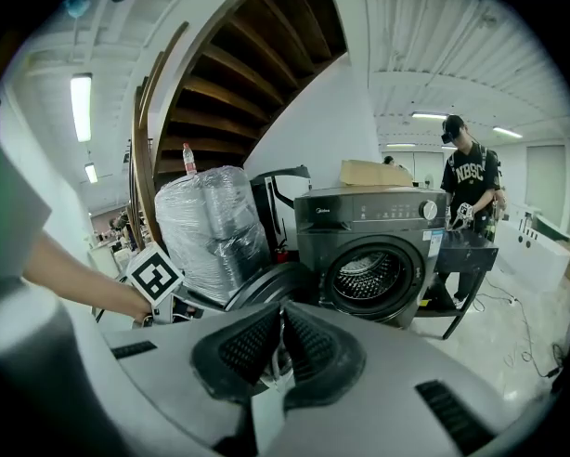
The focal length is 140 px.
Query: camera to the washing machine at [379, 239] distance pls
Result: approx. 44 cm
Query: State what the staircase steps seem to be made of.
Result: Wood
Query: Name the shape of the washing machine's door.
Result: Round
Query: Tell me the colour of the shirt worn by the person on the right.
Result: The shirt is black with white lettering.
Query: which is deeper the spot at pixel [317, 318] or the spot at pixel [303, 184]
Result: the spot at pixel [303, 184]
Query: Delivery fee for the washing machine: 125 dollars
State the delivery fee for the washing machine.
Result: 125 dollars
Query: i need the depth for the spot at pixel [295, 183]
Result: approx. 128 cm
